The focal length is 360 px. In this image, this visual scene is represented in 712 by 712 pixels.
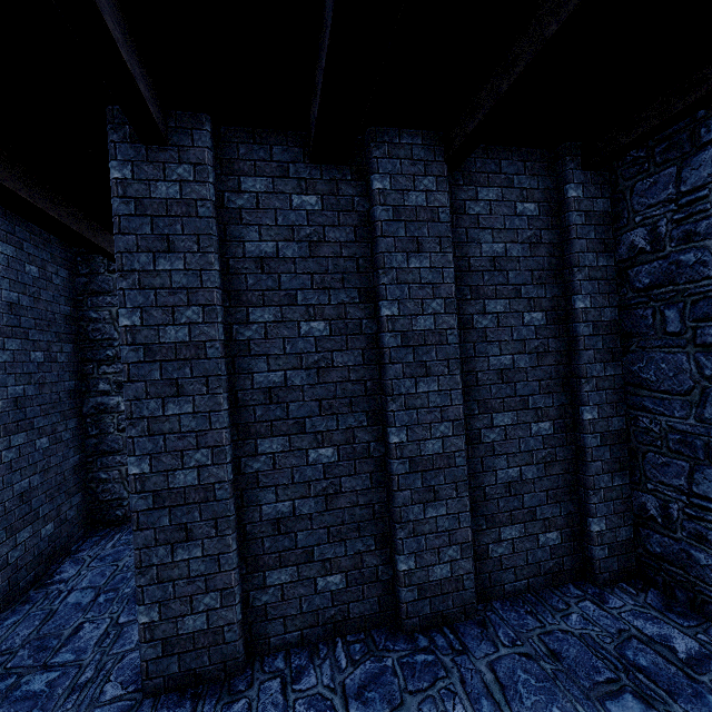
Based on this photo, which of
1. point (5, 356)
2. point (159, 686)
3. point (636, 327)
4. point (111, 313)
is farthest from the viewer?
point (111, 313)

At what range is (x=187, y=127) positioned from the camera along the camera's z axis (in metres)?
3.77

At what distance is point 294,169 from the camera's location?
4.20 m

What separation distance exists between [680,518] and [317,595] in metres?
4.46

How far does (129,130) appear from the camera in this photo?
365cm

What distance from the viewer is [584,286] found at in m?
4.80

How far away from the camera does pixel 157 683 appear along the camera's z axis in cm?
360

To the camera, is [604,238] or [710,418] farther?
[604,238]

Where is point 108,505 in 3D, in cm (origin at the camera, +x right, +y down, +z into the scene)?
(-527, 319, 758)

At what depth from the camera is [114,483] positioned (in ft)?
25.0

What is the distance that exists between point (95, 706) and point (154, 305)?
159 inches

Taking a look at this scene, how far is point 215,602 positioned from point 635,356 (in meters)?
5.89

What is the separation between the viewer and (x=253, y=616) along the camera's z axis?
13.1ft

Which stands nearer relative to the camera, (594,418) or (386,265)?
(386,265)

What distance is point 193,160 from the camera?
3.77m

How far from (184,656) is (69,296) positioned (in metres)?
6.94

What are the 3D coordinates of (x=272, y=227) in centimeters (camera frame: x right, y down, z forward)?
(-97, -149, 413)

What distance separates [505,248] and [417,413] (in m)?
2.53

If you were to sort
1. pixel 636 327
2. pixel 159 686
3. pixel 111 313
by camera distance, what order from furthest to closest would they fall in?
pixel 111 313 → pixel 636 327 → pixel 159 686

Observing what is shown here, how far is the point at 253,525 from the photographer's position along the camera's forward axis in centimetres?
402

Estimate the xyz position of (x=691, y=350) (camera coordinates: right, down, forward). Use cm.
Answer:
(386, -6, 409)

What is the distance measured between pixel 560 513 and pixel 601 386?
1.82 m

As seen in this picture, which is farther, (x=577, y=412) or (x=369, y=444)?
(x=577, y=412)
